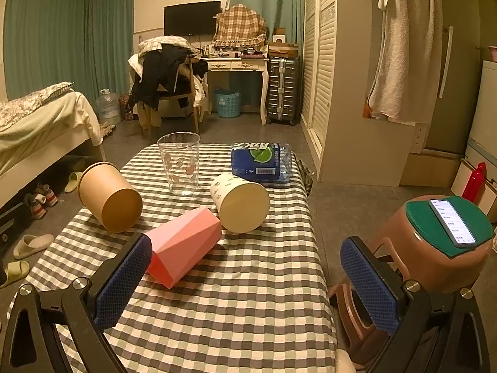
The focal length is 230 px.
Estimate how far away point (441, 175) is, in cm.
124.9
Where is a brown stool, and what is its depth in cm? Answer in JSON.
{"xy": [435, 247], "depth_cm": 30.2}
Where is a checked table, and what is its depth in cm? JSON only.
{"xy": [232, 309], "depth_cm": 19.7}
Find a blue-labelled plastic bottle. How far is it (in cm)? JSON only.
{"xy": [260, 161], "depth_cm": 39.3}
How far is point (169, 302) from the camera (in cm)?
20.0
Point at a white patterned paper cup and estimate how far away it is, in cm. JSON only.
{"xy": [241, 201], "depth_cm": 28.0}
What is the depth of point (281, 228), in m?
0.31
